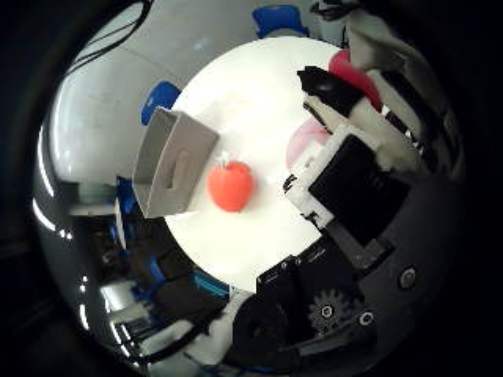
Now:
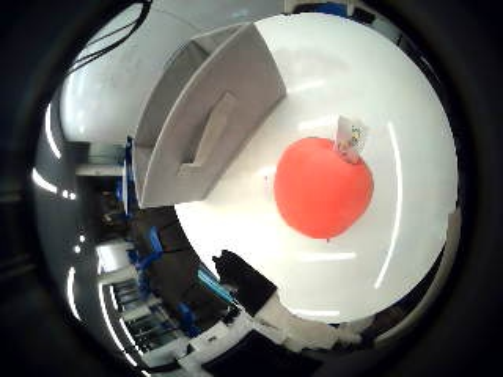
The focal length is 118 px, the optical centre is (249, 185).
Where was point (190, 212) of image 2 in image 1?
[178, 224]
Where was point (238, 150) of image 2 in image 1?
[198, 176]
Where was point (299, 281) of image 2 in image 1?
[251, 254]
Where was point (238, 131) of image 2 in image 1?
[194, 166]
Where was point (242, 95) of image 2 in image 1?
[190, 148]
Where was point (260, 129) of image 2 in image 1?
[208, 161]
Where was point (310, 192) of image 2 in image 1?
[215, 188]
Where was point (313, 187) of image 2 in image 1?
[215, 186]
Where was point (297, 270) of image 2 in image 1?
[247, 245]
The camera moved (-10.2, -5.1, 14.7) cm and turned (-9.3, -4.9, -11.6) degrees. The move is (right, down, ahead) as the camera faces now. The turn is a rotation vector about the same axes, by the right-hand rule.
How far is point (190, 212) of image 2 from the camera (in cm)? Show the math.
In image 1: (178, 224)
Lens distortion: too large to triangulate
Depth ≈ 33.2 cm
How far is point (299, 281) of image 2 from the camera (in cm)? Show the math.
In image 1: (251, 254)
Lens distortion: too large to triangulate
Depth ≈ 18.4 cm
